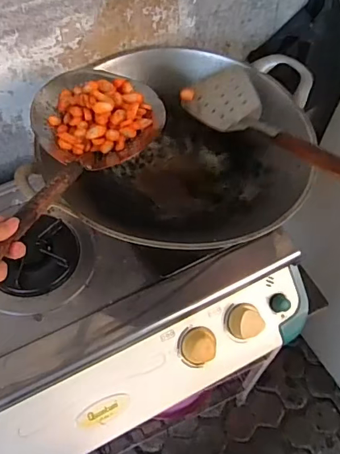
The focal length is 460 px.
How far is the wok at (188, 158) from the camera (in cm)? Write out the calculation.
Edge pixels: (33, 141), (316, 141)
Physical size ~ 42.3 cm
Size in the image = 316 - 33 = 283 px
Depth = focal length * physical size / size in the image = 460 * 42.3 / 283 = 68.8 cm
